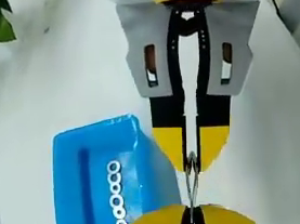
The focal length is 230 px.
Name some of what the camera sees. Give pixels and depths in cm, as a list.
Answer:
- container (78,205): 27.6 cm

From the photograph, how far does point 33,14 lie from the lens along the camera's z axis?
59.2 cm

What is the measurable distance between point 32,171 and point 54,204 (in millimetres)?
132

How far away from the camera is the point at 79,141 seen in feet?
0.974

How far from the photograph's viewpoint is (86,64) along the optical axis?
400 millimetres

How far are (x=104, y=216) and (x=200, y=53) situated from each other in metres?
0.233

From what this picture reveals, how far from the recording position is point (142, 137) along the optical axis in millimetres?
267

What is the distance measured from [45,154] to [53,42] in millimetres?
260

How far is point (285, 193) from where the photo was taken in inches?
8.39

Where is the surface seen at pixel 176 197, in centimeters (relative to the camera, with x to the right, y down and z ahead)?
(2.8, 10.1, 25.5)

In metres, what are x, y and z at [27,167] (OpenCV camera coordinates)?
(-0.215, 0.095, 0.349)

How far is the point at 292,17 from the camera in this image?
30.5 cm

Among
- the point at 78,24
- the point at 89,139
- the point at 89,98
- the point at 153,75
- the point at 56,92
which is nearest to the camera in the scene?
the point at 153,75

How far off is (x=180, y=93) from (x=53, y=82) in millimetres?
337

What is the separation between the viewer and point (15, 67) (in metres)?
0.491

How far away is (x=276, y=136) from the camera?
0.243 m

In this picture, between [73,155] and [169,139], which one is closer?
[169,139]

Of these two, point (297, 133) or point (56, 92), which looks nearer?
point (297, 133)
